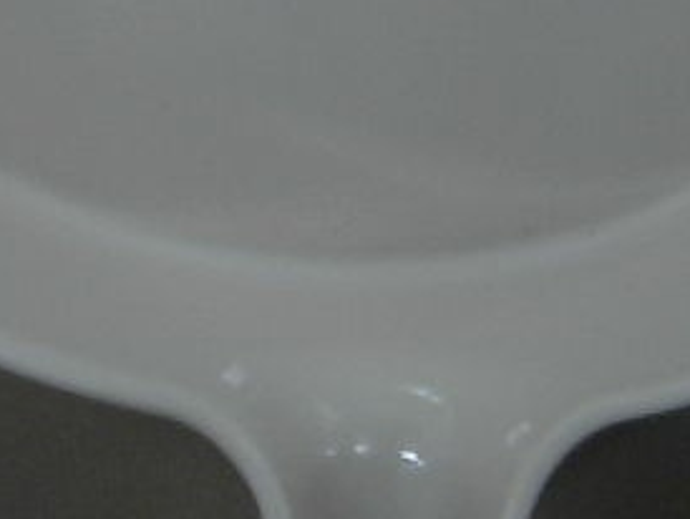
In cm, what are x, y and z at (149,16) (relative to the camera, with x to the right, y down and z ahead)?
(-3.1, -3.8, 18.1)

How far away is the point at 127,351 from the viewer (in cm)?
15.9

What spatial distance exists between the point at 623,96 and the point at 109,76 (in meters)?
0.081

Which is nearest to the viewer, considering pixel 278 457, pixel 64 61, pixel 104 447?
pixel 278 457

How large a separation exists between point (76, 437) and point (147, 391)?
1.97 inches

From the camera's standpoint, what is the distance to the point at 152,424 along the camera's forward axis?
0.201m

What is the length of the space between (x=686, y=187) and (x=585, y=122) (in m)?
0.019

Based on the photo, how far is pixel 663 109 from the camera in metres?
0.186

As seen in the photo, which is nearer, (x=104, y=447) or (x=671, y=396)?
(x=671, y=396)

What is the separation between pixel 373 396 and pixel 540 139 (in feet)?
0.166

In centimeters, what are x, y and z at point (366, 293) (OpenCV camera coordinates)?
(0.3, 0.5, 17.7)

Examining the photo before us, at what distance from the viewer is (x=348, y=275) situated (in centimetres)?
17.9

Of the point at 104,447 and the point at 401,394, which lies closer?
the point at 401,394

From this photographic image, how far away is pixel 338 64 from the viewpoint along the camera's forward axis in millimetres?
183

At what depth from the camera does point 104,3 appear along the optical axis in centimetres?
18.0

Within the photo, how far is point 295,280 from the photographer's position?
0.584 feet

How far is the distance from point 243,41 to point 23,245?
0.046m

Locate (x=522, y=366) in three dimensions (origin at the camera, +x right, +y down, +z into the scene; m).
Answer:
(0.025, 0.015, 0.169)

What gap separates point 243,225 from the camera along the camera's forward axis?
18.1cm

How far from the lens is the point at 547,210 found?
185 millimetres

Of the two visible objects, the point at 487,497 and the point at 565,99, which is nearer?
the point at 487,497

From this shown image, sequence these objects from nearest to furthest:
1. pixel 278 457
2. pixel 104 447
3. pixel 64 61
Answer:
pixel 278 457 < pixel 64 61 < pixel 104 447

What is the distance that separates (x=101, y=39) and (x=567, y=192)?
7.7 cm
